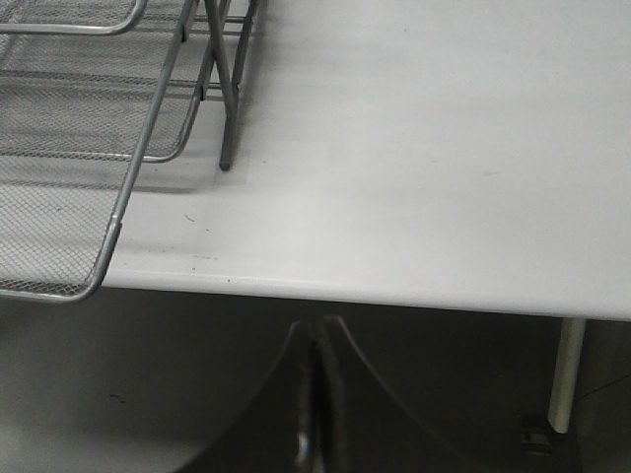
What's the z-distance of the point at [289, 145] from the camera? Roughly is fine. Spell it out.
Eighteen inches.
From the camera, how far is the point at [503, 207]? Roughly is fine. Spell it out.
Seventeen inches.
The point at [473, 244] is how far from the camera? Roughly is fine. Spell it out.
Sixteen inches.
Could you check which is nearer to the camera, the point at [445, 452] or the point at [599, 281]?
The point at [445, 452].
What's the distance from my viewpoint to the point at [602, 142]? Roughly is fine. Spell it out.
Eighteen inches.
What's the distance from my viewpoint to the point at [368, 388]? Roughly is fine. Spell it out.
Three inches.
